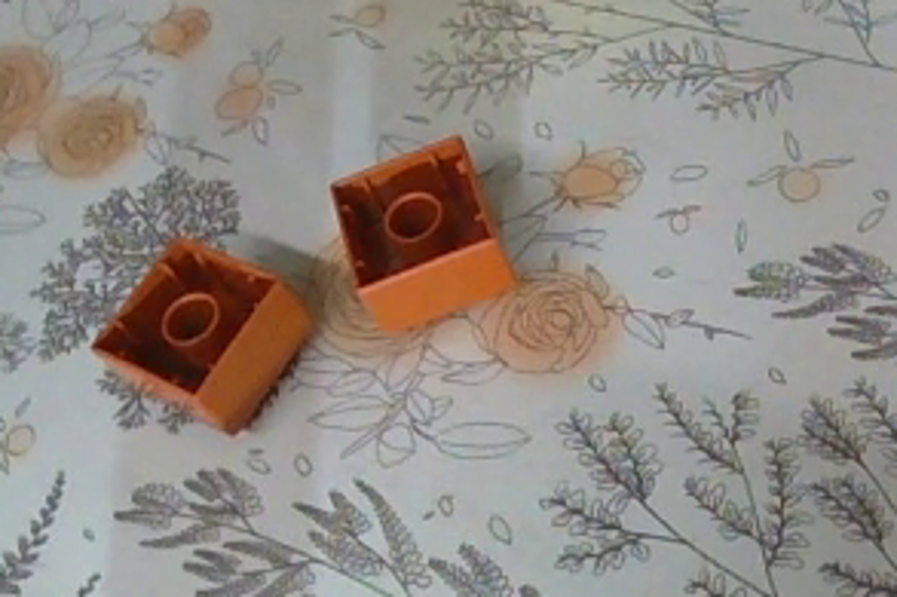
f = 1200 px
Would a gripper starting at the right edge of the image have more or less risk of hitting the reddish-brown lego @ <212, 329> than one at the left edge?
Less.

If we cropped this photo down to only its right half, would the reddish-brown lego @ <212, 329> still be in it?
No.

